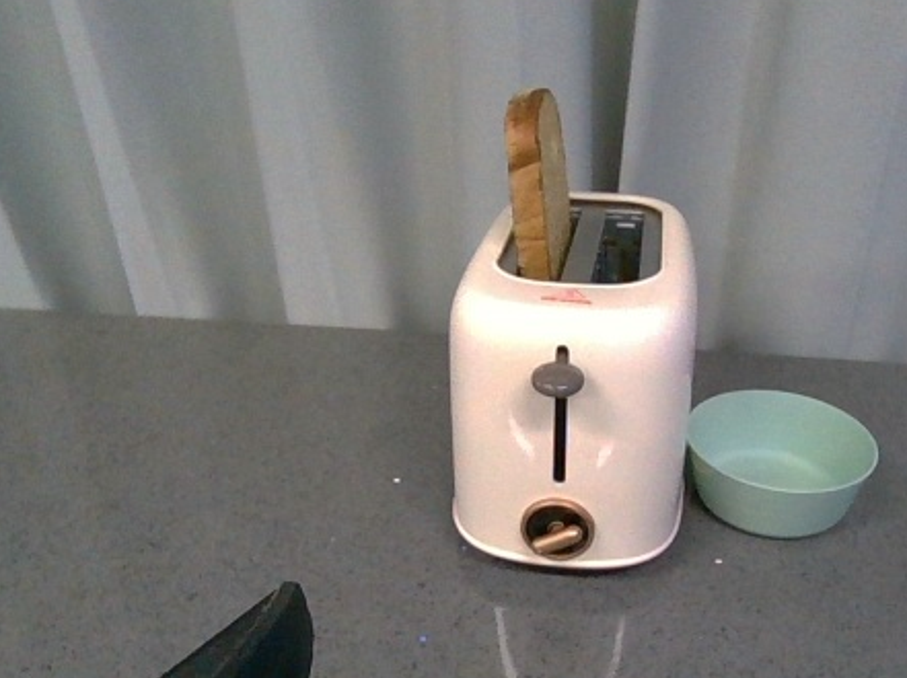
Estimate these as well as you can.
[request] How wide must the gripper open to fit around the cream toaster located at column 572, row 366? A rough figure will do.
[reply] 5 inches
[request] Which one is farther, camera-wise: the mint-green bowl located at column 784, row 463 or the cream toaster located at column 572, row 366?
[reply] the mint-green bowl
